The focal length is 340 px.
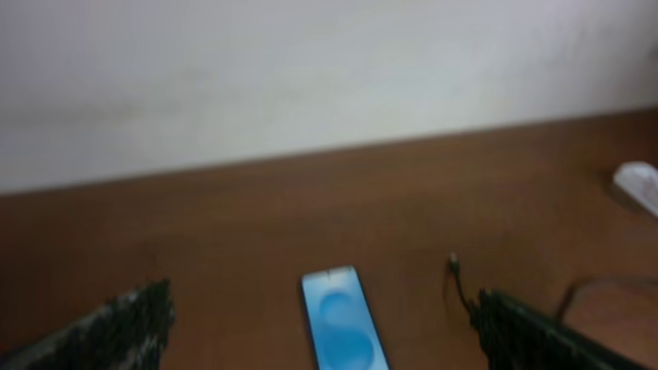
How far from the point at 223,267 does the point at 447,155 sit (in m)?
0.445

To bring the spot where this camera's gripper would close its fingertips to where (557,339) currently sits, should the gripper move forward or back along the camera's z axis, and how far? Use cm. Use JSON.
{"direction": "back", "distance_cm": 2.8}

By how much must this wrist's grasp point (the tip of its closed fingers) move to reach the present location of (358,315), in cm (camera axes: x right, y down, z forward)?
(3.5, 12.2, 30.6)

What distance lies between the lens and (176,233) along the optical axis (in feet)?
1.627

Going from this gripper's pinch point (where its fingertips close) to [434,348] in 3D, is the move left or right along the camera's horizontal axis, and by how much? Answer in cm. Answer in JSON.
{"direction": "right", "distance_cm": 12.0}

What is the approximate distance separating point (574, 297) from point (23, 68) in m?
0.783

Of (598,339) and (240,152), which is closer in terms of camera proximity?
(598,339)

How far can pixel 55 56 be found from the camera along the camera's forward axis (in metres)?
0.441

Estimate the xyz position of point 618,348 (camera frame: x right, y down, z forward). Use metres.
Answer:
(0.331, 0.187, 0.379)

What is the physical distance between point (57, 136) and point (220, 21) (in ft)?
1.038

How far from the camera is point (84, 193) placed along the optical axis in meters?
0.555

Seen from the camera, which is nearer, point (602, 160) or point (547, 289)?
point (547, 289)

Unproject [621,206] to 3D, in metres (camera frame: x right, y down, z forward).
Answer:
(0.478, 0.034, 0.540)

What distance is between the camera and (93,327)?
7.0cm

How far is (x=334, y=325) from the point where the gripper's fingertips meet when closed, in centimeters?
32.5

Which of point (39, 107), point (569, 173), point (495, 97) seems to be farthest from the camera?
point (495, 97)

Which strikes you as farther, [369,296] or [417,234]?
[417,234]

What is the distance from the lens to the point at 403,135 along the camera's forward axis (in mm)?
667

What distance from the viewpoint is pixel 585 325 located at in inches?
15.68

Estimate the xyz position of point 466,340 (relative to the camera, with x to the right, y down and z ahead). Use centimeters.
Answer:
(15.8, 18.0, 38.4)

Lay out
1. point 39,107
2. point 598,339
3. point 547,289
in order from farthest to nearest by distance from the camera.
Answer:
1. point 39,107
2. point 547,289
3. point 598,339

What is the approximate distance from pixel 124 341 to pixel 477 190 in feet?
1.873

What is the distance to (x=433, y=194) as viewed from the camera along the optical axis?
0.558 meters

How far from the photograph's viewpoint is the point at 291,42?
0.497 meters

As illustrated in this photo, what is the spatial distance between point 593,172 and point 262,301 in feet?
2.029

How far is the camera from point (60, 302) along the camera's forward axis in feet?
1.363

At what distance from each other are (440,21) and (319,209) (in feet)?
1.163
